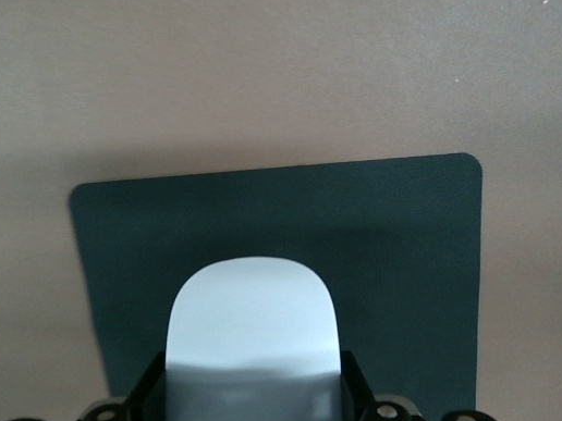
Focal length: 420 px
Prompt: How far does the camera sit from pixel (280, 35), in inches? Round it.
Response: Roughly 7 inches.

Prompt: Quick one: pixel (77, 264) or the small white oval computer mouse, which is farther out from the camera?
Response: Pixel (77, 264).

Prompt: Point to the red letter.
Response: Not in this picture.

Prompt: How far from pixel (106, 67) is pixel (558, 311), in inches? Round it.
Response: Roughly 10 inches.

